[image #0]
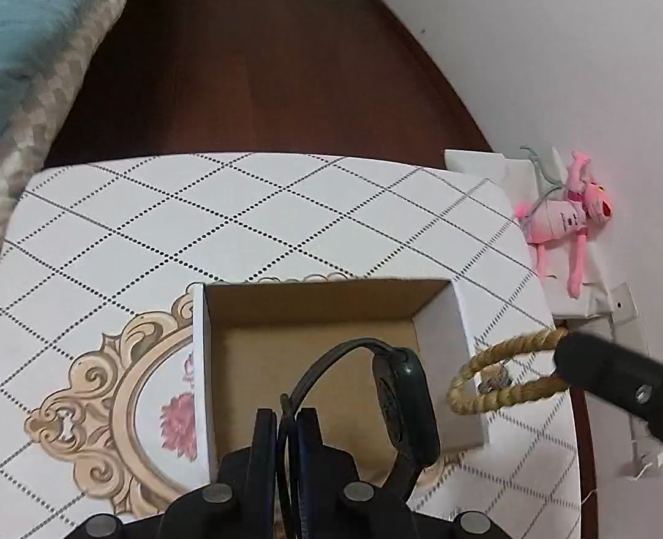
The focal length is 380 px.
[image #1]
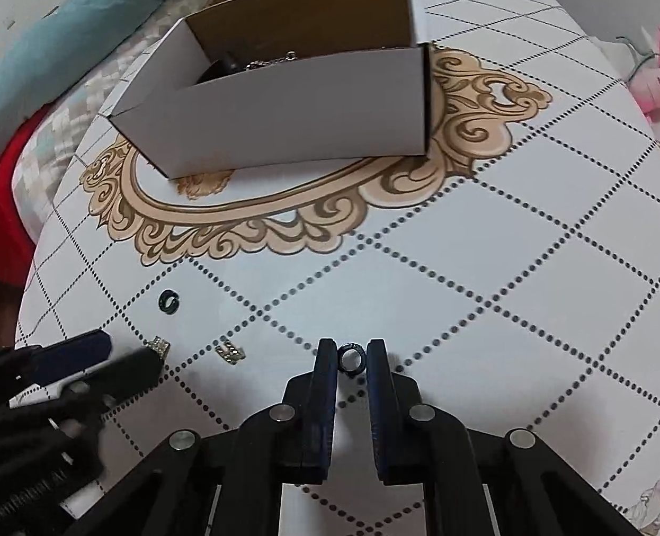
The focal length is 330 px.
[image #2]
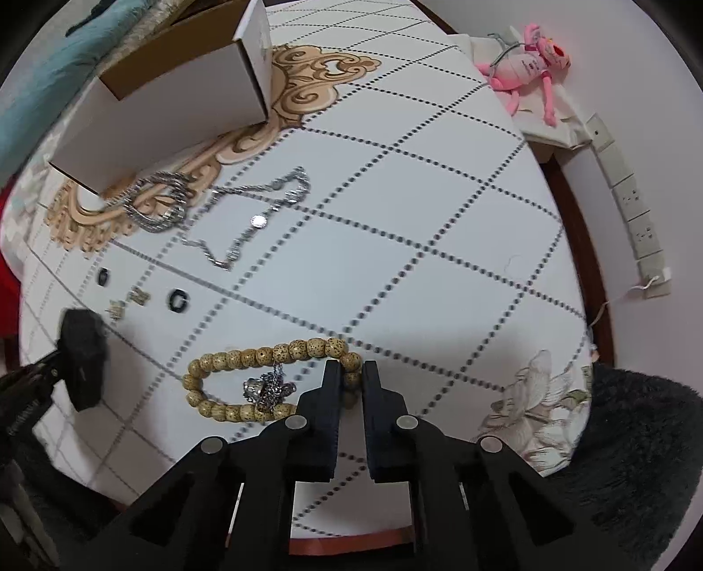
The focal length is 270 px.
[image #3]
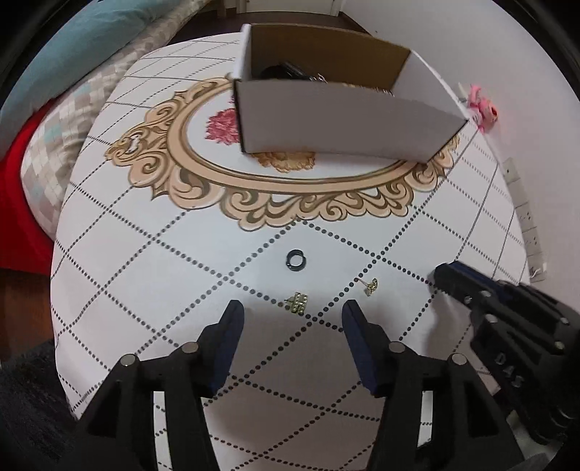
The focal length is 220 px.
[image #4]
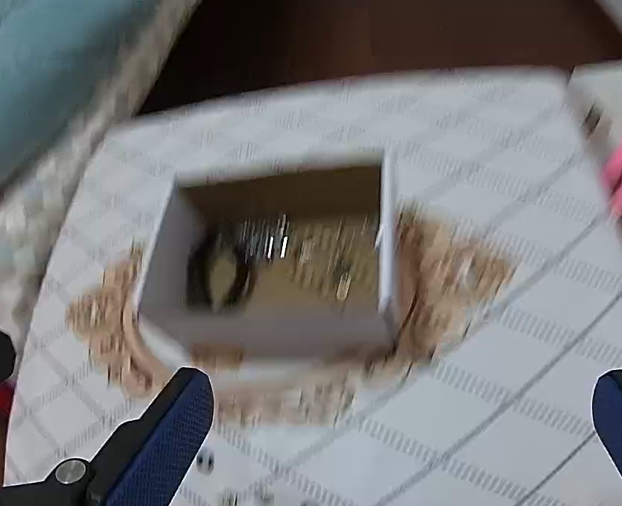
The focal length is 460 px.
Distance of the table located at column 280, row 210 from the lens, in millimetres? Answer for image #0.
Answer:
340 mm
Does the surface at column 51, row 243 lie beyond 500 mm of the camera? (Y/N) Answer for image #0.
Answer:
N
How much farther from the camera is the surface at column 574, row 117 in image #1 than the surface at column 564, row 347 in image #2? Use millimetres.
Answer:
27 mm
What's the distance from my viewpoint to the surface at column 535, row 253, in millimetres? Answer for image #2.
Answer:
135 mm
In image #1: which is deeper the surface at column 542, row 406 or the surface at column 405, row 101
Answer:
the surface at column 405, row 101
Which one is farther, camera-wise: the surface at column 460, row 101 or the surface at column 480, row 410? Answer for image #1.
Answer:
the surface at column 460, row 101
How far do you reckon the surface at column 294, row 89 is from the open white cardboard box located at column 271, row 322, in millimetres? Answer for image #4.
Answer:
1048 mm
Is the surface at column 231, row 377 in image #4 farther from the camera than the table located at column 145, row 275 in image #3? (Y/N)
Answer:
Y
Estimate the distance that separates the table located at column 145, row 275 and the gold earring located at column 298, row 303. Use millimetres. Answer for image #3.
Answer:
108 mm
